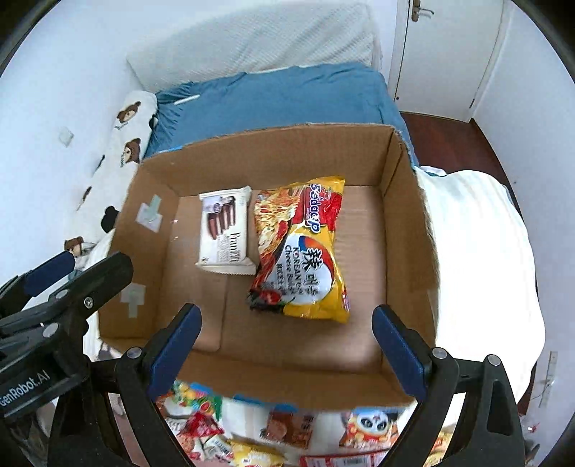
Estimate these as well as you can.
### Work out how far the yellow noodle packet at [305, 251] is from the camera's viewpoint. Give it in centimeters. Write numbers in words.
Twenty-five centimetres.

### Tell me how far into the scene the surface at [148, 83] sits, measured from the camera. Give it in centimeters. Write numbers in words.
One hundred one centimetres.

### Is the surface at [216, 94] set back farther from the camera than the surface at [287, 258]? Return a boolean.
True

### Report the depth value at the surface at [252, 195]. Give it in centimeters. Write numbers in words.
Thirty-three centimetres.

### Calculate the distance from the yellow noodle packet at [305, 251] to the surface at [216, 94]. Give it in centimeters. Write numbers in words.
One hundred thirty-two centimetres.

